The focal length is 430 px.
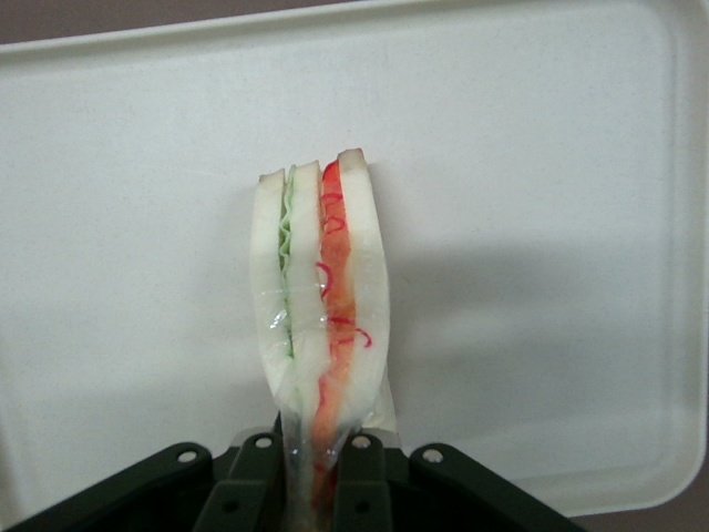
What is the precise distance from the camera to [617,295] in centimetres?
22.1

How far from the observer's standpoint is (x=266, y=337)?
0.149 m

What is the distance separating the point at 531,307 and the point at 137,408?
0.706 feet

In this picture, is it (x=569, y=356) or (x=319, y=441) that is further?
(x=569, y=356)

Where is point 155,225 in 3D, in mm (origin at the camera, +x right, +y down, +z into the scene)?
(-100, -23, 213)

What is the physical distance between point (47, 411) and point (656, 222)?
0.333 meters

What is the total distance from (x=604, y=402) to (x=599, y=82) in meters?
0.165

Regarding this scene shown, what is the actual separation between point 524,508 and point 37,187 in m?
0.243

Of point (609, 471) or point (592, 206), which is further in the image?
point (609, 471)

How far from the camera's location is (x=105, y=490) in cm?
9.8

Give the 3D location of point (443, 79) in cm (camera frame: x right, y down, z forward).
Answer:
(4.1, -9.1, 20.3)

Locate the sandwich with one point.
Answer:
(324,298)

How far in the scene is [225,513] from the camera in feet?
0.278

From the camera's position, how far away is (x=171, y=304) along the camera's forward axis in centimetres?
22.0

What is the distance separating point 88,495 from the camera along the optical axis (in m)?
0.096

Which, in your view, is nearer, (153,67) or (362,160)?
(362,160)

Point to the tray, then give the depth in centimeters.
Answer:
[533, 222], 21.4 centimeters

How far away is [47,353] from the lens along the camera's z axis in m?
0.223

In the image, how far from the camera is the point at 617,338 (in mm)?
225
